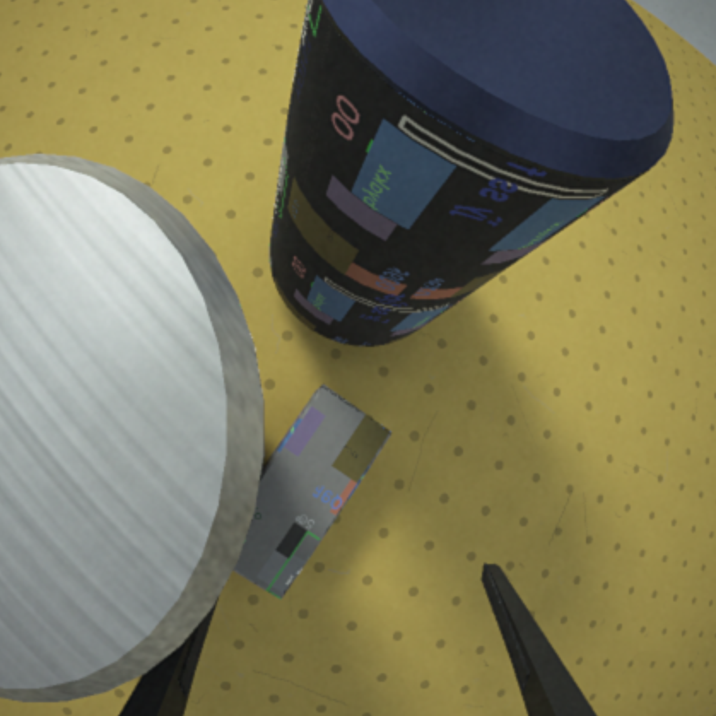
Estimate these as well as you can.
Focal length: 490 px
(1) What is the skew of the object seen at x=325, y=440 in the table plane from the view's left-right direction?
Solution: 56 degrees
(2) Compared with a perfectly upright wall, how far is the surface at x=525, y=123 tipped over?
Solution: 46 degrees
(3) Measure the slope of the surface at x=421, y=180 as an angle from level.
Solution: 90 degrees
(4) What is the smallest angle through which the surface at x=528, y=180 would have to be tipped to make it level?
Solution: 90 degrees
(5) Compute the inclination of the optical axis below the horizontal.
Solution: 74 degrees
